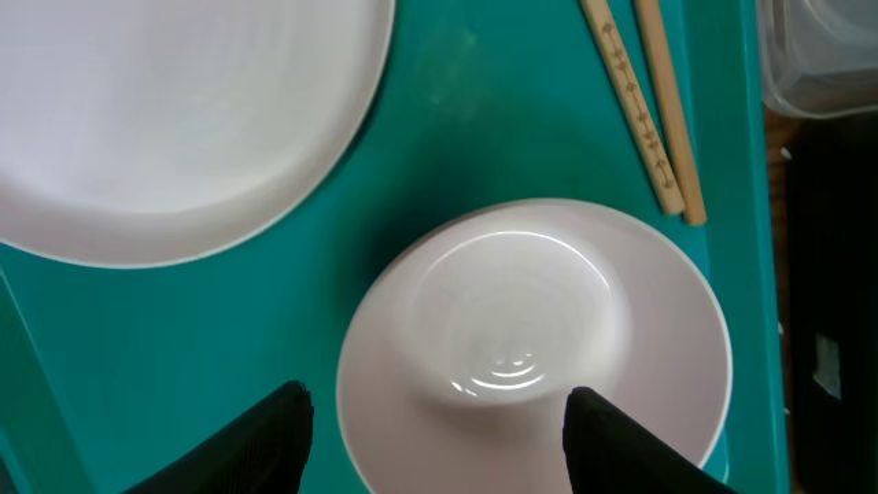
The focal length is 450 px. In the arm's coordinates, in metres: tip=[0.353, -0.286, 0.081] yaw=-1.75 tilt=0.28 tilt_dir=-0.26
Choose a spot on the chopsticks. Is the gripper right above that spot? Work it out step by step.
Chopsticks: pixel (645, 111)
Going straight down, the gripper lands at: (433, 304)
Offset right in the picture ≈ 0.075 m
Offset up in the picture ≈ 0.070 m
Picture right, in the arm's axes = (cos(yaw), sin(yaw)) = (cos(-1.75), sin(-1.75)) = (-0.178, -0.984)
Picture up, in the arm's axes = (-sin(yaw), cos(yaw)) = (0.984, -0.178)
Move = offset right × picture right + offset up × picture up = 0.075 × (-0.178, -0.984) + 0.070 × (0.984, -0.178) = (0.056, -0.086) m
New position = tip + move = (0.353, -0.286) + (0.056, -0.086) = (0.409, -0.372) m
Length of the move = √(0.056² + (-0.086)²) = 0.103 m
Lined up (within 0.02 m)? 0.103 ≥ 0.02, so no
